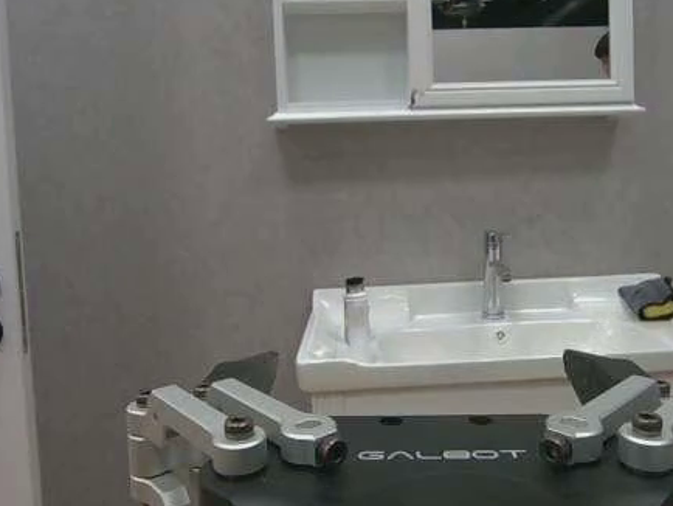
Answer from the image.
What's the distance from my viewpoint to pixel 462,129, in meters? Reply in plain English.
The distance between the lens and pixel 462,129 is 1.351 m.
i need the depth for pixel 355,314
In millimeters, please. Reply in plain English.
Seen from the camera, pixel 355,314 lies at a depth of 1029 mm.
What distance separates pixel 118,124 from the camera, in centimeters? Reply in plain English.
From the lens, pixel 118,124 is about 137.2 cm away.
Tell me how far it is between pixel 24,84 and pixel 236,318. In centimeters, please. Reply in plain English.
Between pixel 24,84 and pixel 236,318, the distance is 68.4 cm.
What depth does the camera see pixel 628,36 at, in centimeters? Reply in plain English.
Relative to the camera, pixel 628,36 sits at a depth of 121.9 cm.
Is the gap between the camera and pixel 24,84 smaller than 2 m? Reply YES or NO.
YES
